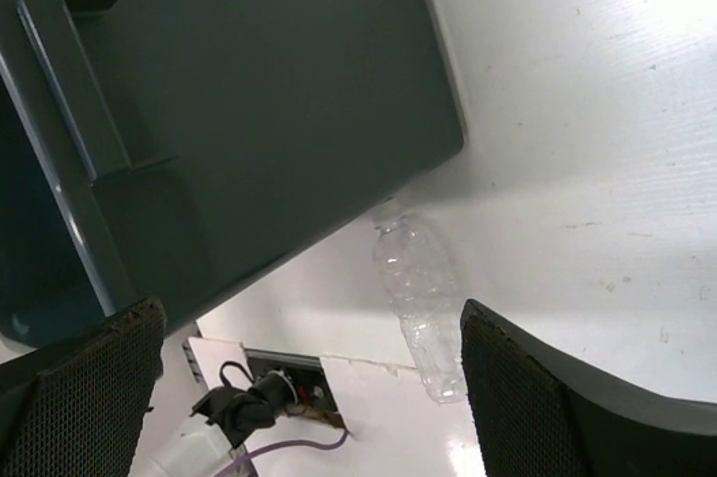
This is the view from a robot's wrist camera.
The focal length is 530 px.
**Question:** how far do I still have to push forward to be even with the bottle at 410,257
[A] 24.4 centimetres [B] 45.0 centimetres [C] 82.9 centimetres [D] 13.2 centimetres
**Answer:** [A] 24.4 centimetres

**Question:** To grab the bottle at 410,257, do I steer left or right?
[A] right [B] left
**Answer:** [A] right

